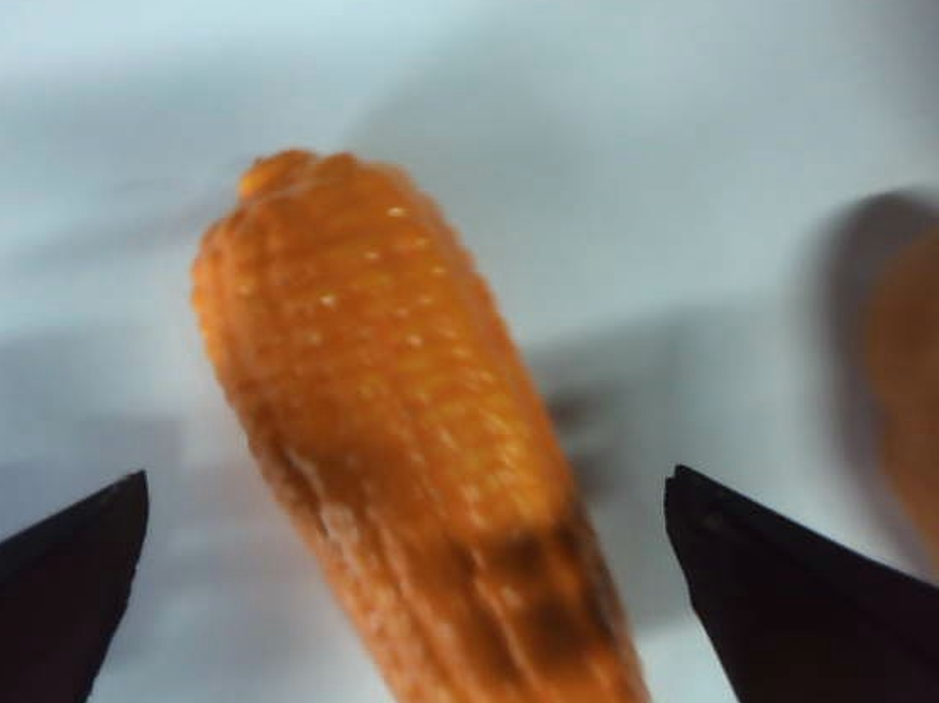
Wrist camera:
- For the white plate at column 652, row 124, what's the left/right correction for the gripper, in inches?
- Estimate: 2.3 in right.
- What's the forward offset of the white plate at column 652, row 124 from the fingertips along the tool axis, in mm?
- Roughly 74 mm.
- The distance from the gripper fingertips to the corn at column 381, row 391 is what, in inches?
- I estimate 1.0 in.
